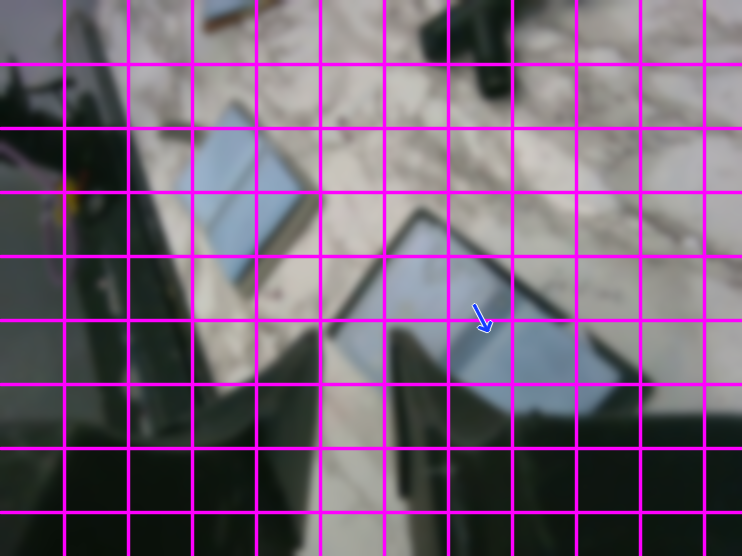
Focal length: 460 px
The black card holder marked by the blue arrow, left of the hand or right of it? right
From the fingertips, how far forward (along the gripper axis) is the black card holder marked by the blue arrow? 2.1 inches
